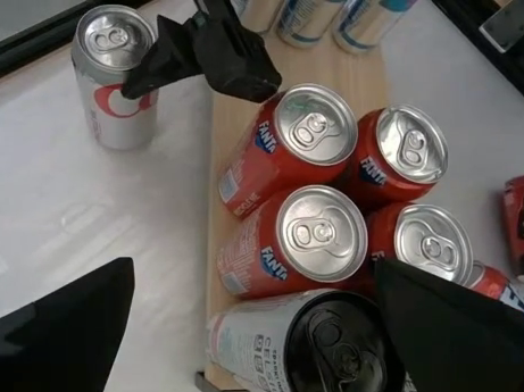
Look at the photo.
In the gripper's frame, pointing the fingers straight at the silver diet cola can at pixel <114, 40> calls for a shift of 8 centimetres left and 8 centimetres up.
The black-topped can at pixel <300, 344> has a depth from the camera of 15 centimetres.
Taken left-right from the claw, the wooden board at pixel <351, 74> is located 14 centimetres right.
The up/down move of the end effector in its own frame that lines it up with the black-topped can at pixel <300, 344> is 5 centimetres down.
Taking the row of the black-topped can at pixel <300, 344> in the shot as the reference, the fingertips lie above it.
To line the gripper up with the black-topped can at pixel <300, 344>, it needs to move 2 centimetres right.
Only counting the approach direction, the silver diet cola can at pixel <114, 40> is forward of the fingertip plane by 18 centimetres.
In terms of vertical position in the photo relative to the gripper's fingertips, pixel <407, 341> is further down.
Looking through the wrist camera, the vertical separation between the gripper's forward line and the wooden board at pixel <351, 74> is 6 centimetres up.
